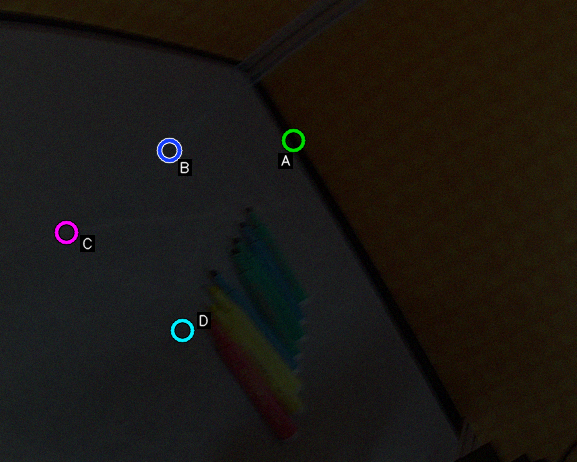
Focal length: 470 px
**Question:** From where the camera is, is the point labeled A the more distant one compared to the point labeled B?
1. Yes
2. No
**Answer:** 1

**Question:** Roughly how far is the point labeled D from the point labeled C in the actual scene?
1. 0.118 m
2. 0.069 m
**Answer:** 1

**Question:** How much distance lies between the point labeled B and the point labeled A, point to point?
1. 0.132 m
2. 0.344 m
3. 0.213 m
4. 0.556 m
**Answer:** 2

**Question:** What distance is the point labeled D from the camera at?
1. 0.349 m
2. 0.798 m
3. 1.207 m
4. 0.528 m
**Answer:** 1

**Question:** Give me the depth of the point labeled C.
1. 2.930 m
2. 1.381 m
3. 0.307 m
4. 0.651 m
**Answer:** 3

